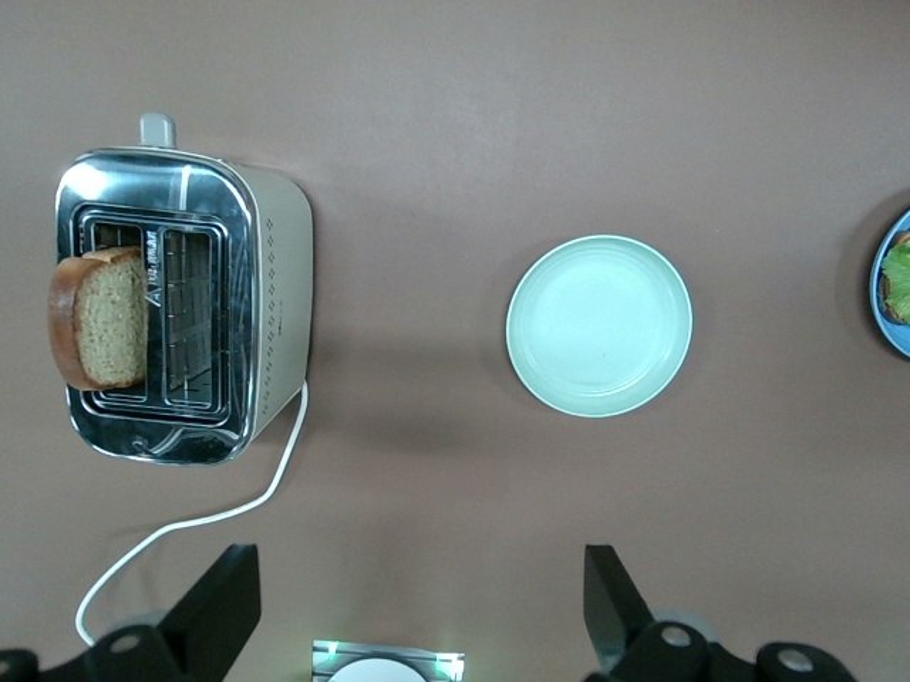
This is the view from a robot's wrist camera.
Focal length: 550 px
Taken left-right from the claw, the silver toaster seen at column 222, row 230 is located 7 in to the left.
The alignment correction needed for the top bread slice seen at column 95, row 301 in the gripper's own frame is 10 in to the left and 3 in up.
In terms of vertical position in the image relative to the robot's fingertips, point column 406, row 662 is further down.
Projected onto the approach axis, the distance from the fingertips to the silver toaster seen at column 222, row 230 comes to 10 in.
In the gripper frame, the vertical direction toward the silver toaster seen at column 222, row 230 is up.
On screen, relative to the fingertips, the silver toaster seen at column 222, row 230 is higher.
